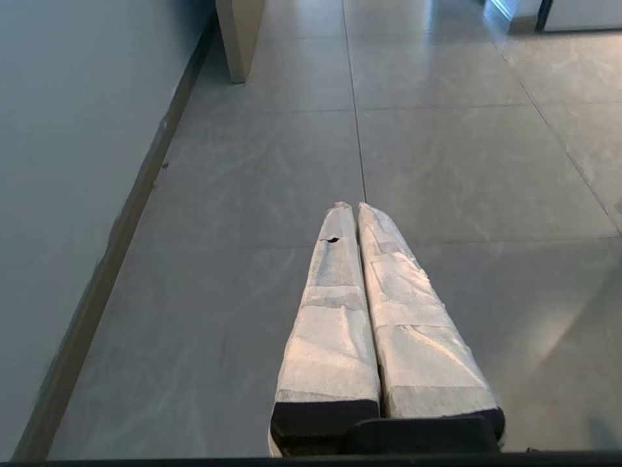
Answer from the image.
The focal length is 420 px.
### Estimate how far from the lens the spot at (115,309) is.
It's about 36.6 in away.

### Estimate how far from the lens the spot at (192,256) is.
It's about 40.5 in away.

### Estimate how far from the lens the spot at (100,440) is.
It's about 29.2 in away.

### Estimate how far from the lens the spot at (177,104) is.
It's about 57.0 in away.

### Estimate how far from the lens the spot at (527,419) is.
It's about 28.6 in away.

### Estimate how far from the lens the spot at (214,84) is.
It's about 64.0 in away.

